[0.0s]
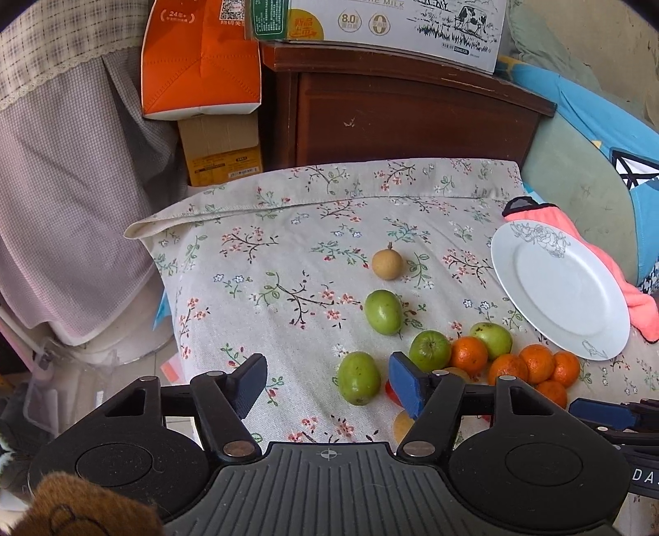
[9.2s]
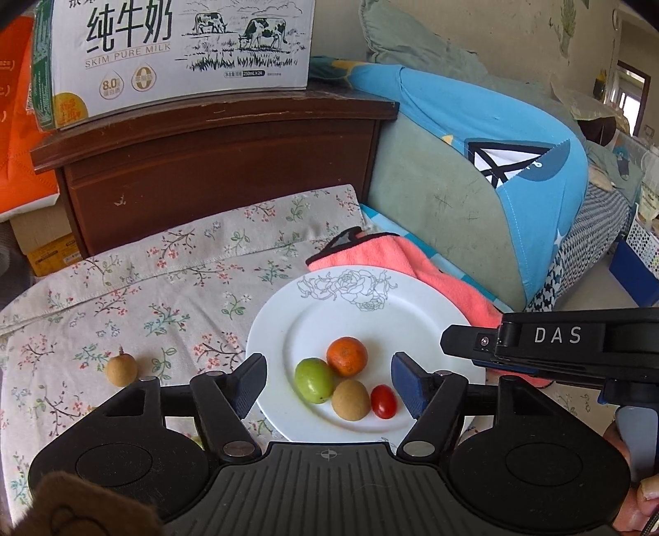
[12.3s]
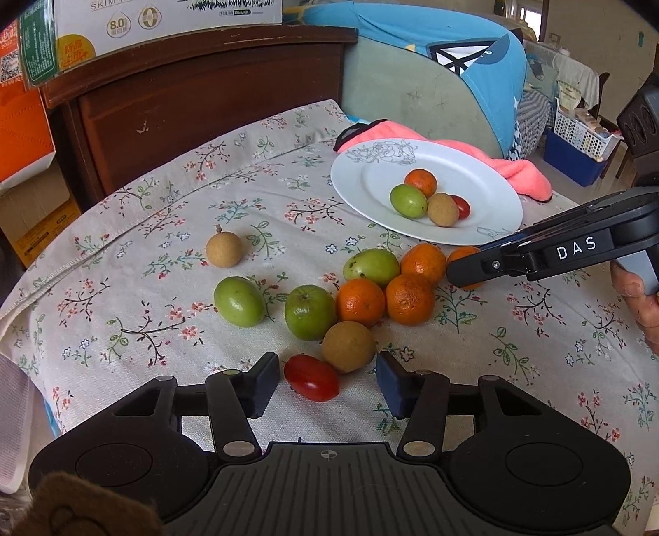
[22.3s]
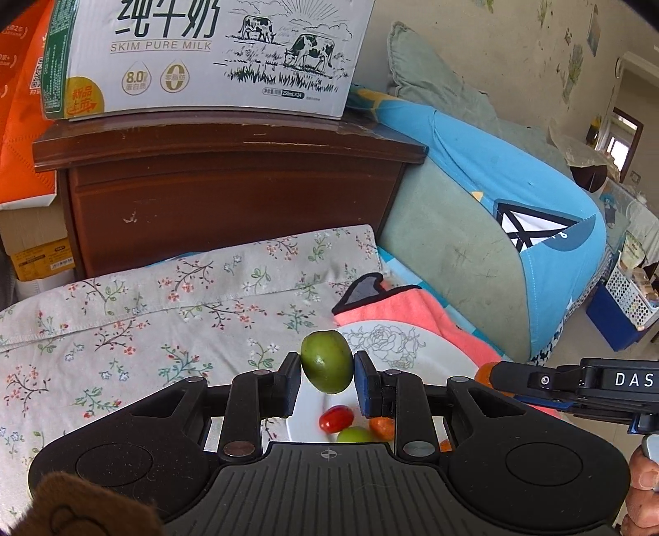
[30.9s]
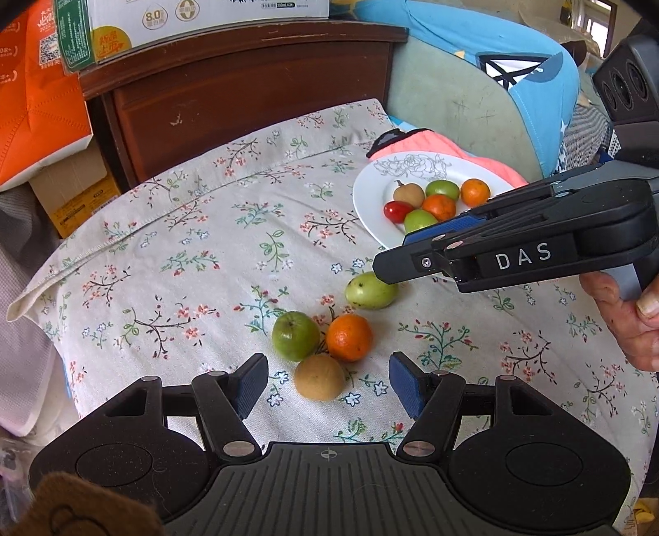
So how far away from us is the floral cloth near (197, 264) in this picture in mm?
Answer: Estimated at 241 mm.
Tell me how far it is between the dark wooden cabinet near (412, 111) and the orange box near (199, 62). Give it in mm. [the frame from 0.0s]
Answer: Best guess: 291 mm.
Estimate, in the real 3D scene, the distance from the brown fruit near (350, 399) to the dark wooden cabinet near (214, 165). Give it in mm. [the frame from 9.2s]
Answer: Roughly 298 mm.
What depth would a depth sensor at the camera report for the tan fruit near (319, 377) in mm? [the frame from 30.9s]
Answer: Looks like 165 mm.
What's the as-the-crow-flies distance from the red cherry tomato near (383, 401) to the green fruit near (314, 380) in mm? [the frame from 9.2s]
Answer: The distance is about 51 mm.
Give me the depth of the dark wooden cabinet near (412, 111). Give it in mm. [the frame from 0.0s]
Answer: Around 346 mm.
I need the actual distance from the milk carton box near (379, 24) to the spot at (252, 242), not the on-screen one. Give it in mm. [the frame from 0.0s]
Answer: roughly 322 mm
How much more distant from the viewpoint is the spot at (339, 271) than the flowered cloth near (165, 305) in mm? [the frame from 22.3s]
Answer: 129 mm, approximately.
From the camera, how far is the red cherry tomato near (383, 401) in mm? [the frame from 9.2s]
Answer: About 205 mm.
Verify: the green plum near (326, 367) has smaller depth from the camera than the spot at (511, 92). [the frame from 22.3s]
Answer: yes
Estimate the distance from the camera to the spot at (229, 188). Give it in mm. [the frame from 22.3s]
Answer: Close to 300 mm.
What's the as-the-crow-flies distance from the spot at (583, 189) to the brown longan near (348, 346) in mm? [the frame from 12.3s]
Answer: 1854 mm
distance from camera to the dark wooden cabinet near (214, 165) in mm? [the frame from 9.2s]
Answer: 330 mm, roughly.
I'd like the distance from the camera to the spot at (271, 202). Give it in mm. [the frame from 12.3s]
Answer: Close to 277 mm.
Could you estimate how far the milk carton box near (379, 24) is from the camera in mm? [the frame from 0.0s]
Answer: Its depth is about 285 mm.
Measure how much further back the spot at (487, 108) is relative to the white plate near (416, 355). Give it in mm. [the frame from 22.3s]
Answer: Something like 528 mm.
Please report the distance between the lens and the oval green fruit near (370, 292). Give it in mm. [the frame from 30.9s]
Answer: 201 mm.
